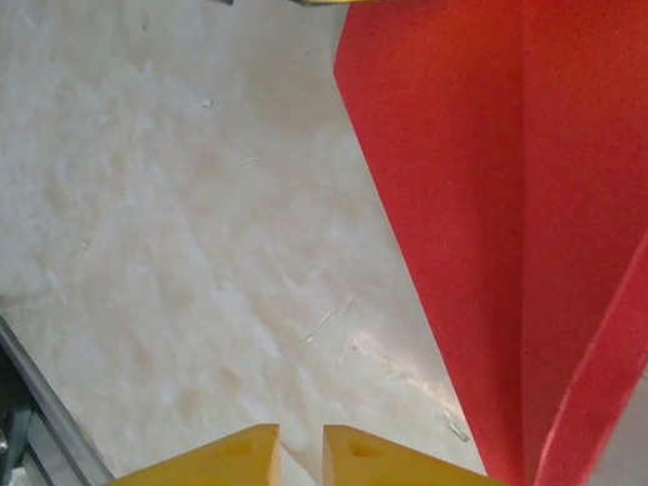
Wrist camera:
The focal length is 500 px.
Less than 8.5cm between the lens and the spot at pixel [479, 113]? No.
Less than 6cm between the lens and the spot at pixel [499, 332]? No.
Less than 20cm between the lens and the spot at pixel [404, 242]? Yes.
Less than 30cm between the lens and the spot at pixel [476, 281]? Yes.
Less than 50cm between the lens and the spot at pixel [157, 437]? Yes.
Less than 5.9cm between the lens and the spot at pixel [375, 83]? No.
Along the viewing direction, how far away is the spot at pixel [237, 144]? 17.3cm.
